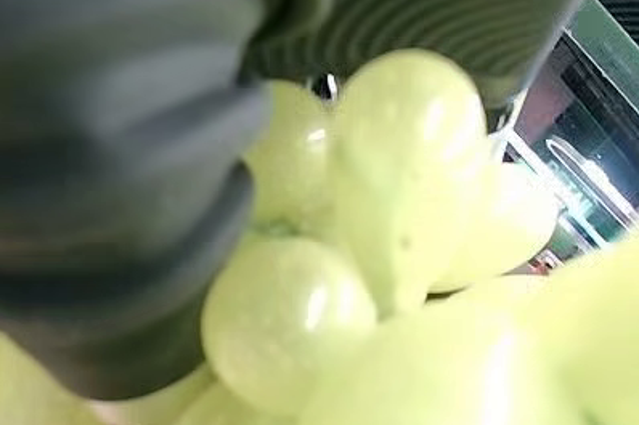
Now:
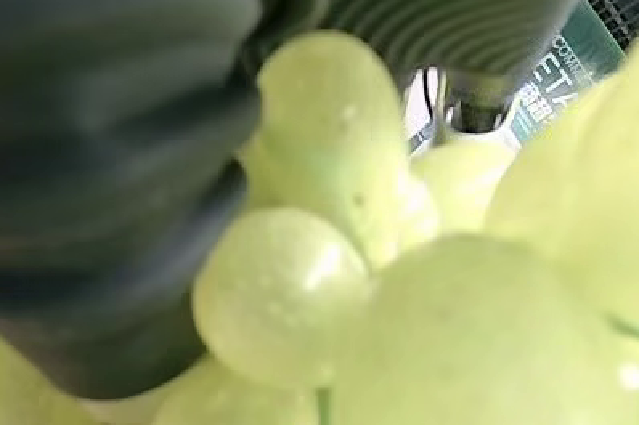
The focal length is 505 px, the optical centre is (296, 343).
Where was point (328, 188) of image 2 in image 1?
moved
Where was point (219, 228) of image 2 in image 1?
moved
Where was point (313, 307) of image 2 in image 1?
moved
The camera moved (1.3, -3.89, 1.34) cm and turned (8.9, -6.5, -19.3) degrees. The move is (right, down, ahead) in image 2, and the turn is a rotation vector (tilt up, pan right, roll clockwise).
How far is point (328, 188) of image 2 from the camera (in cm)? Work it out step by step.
Same point in image 1: it moved, so can't triangulate
Estimated depth ≈ 8.3 cm
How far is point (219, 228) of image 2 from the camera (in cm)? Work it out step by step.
Same point in image 1: it moved, so can't triangulate
Estimated depth ≈ 7.7 cm
